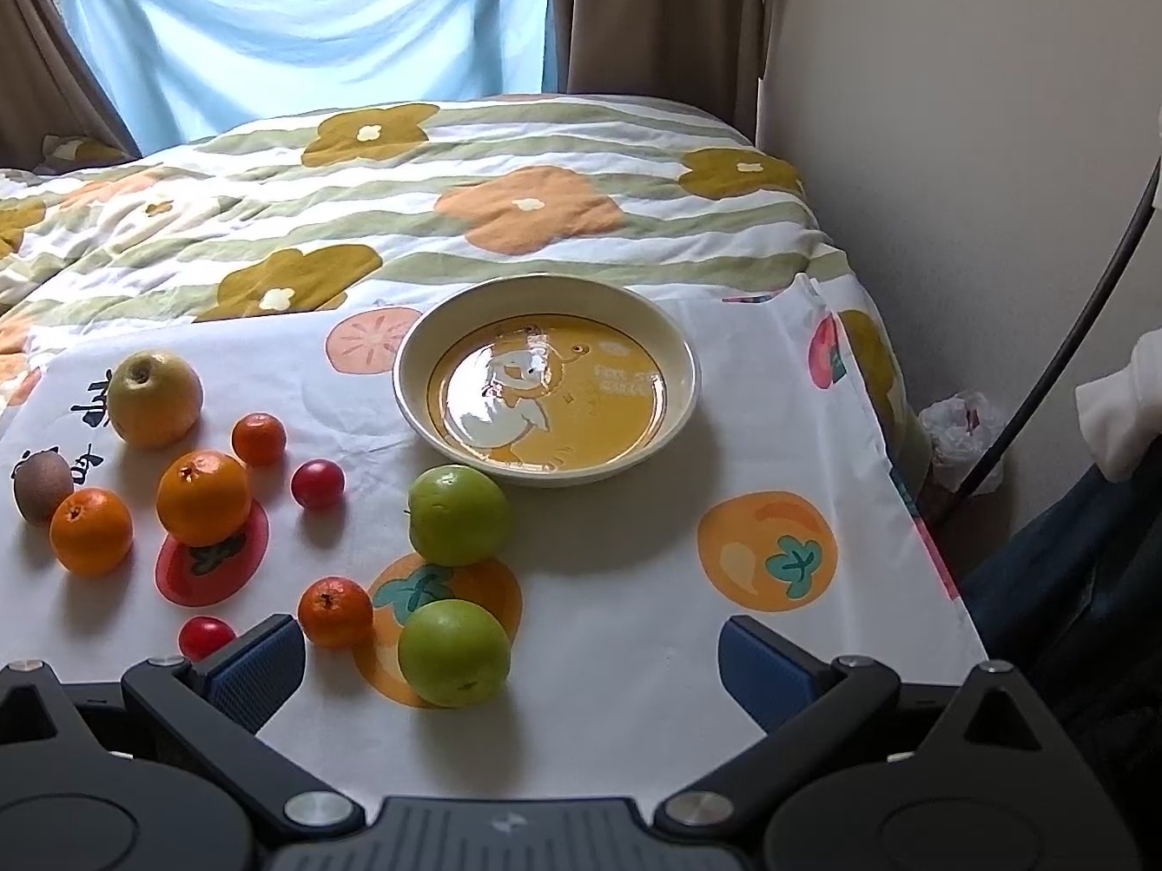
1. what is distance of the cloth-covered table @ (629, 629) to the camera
33.6 centimeters
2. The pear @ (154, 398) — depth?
40.1 centimeters
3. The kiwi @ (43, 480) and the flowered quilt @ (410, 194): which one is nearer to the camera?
the kiwi
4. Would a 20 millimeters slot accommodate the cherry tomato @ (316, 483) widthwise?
no
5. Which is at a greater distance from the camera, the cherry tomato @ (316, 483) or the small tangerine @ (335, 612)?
the cherry tomato
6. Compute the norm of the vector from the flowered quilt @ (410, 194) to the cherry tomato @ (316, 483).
78.8 centimeters
